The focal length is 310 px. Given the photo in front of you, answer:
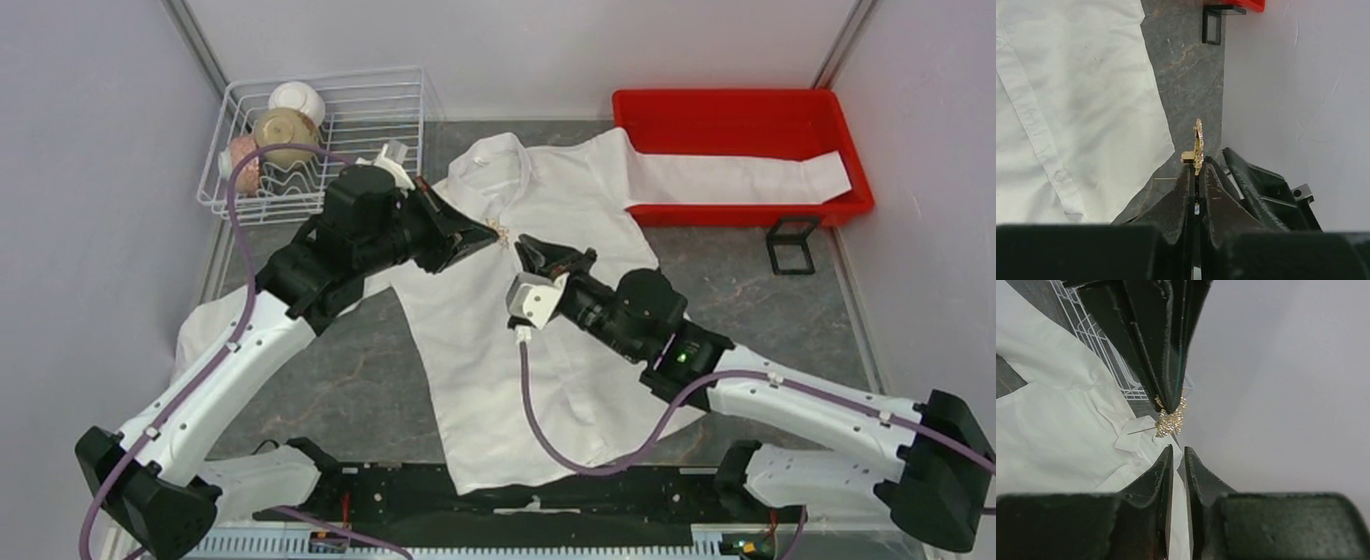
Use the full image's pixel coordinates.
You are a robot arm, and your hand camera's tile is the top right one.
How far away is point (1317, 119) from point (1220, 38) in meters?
0.30

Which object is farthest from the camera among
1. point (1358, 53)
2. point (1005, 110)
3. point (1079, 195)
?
point (1358, 53)

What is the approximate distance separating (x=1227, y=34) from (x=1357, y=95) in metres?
0.36

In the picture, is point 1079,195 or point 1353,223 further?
point 1353,223

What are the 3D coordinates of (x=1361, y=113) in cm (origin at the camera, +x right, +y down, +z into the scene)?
(40.3, -6.0, 66.6)

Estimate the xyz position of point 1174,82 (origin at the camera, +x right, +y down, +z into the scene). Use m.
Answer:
(-0.017, -0.114, 0.612)

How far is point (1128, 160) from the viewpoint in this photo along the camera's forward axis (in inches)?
20.98

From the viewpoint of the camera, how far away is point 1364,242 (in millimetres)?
32

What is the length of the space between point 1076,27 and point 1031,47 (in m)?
0.07

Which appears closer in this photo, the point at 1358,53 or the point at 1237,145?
the point at 1358,53

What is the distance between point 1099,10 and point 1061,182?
9.71 inches

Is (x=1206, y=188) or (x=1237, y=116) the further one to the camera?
(x=1237, y=116)

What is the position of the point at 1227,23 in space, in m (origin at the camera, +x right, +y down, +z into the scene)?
(0.119, -0.313, 0.809)

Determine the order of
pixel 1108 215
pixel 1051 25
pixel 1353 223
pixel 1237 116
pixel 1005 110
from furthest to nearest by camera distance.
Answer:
pixel 1237 116
pixel 1353 223
pixel 1108 215
pixel 1051 25
pixel 1005 110

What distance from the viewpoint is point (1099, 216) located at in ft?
1.60

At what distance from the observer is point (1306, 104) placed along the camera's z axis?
73.3 cm

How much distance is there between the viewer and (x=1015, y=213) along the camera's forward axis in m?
0.38

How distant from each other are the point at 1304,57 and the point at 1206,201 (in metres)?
0.72

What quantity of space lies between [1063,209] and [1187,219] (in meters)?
0.39

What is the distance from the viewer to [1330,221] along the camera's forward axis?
75.0cm

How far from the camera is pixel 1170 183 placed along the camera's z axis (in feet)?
2.13

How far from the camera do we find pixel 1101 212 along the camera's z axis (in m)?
0.49

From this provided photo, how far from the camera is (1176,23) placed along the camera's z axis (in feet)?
1.95
